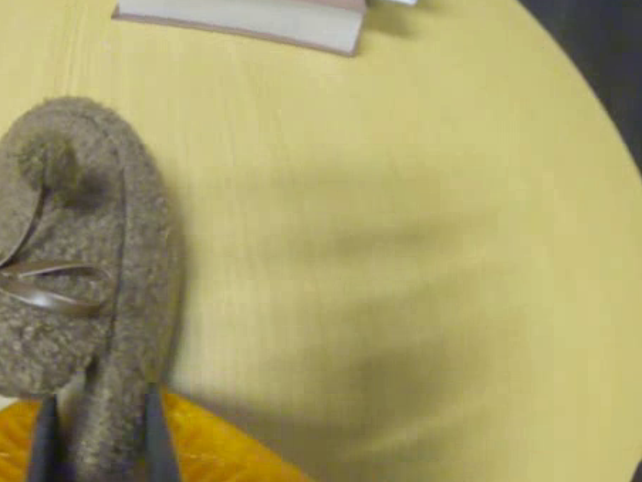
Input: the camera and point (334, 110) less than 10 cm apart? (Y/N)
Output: N
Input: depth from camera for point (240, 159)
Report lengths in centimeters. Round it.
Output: Maybe 24 cm.
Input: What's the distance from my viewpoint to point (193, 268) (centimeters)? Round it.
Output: The camera is 21 cm from point (193, 268).
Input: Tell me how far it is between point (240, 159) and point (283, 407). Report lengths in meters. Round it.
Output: About 0.14 m, straight-line.
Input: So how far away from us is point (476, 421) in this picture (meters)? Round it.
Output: 0.22 m, roughly.
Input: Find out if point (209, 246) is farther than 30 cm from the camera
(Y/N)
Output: N
